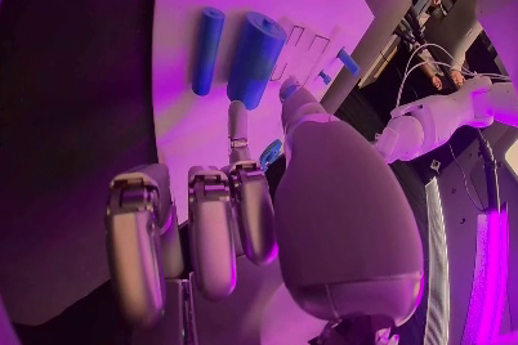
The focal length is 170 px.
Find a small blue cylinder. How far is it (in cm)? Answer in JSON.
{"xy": [211, 21], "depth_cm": 8.3}
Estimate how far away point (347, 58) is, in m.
0.26
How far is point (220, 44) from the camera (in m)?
0.12
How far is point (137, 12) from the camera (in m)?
0.06
